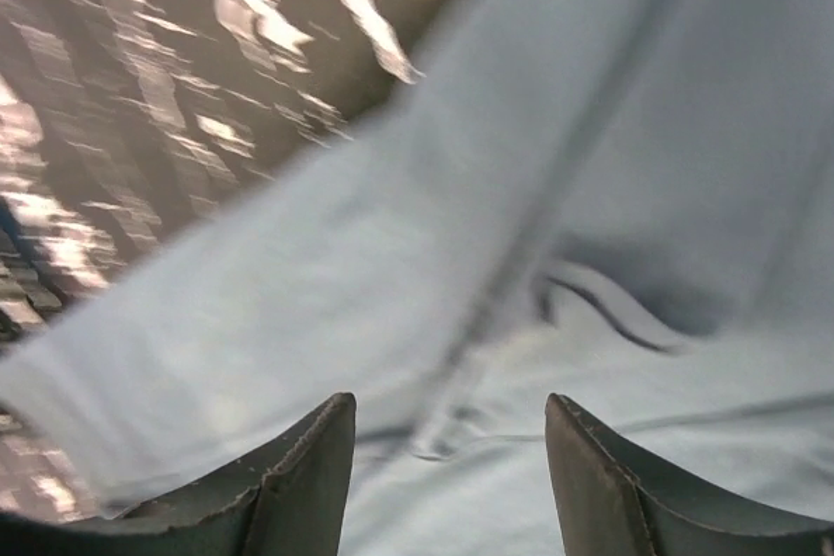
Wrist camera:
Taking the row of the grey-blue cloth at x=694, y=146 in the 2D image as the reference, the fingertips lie below it.
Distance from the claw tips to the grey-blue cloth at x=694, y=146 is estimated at 0.109m.
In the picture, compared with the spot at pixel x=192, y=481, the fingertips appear higher.
